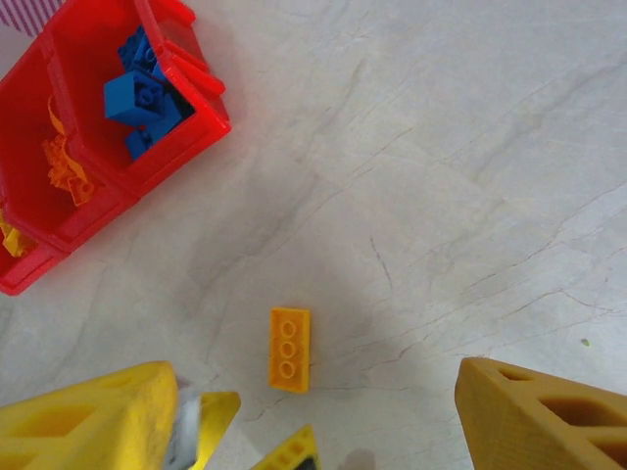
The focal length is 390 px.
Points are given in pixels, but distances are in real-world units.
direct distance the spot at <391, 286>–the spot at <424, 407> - 87 mm
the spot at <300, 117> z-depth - 324 mm
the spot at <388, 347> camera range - 281 mm
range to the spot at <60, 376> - 458 mm
